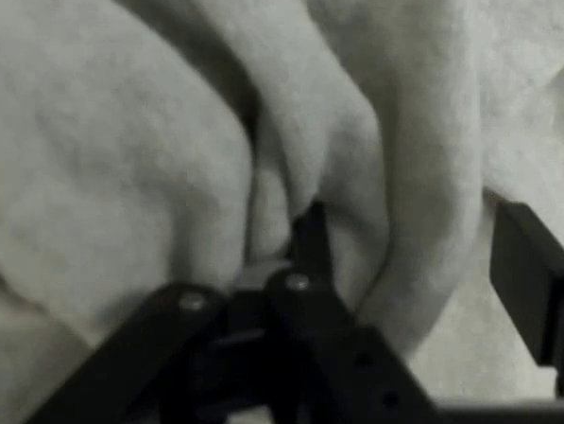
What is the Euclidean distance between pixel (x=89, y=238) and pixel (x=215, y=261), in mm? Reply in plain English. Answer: The real-world distance between pixel (x=89, y=238) and pixel (x=215, y=261) is approximately 27mm.
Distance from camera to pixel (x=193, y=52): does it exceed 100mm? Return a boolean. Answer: true
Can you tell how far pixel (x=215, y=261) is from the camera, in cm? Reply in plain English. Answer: Pixel (x=215, y=261) appears at a camera distance of 15.0cm.
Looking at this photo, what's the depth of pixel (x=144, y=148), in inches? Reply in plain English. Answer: The depth of pixel (x=144, y=148) is 5.6in.
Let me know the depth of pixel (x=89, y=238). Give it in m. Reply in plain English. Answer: In this image, the depth of pixel (x=89, y=238) is roughly 0.142m.
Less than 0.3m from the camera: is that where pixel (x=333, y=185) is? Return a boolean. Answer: true
